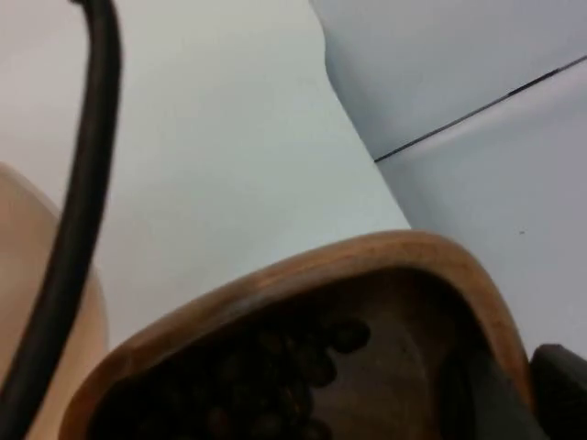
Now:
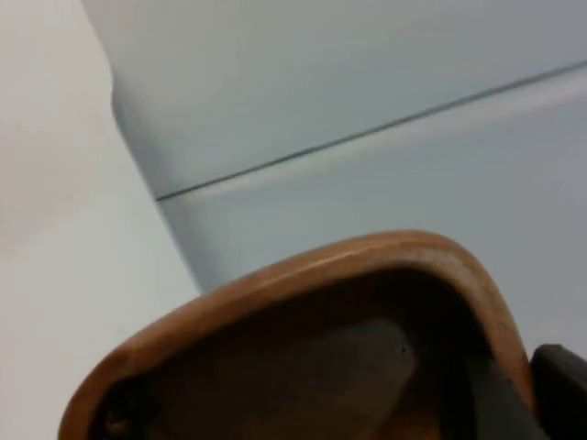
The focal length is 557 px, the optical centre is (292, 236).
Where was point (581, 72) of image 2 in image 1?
out of view
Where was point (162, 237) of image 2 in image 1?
[383, 198]
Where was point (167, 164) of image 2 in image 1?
[381, 121]
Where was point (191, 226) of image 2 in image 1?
[412, 184]
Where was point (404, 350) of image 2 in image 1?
moved
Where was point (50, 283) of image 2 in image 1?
[279, 251]
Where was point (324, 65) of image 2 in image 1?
out of view
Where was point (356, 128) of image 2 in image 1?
out of view
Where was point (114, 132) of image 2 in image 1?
[325, 96]
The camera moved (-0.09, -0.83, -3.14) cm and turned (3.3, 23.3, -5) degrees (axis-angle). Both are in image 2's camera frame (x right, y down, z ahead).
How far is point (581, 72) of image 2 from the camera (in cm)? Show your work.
Match in image 1: out of view, so can't triangulate
Estimated depth ≈ 48.2 cm
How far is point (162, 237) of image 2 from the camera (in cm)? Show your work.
Match in image 1: (383, 198)
Lens distortion: small
Corrected for the turn = (383, 198) rotated by (-3.3, -23.3, 5) degrees = (155, 228)
Parallax in y = 228 − 237 = -9 px, too small to triangulate
Estimated depth ≈ 54.5 cm
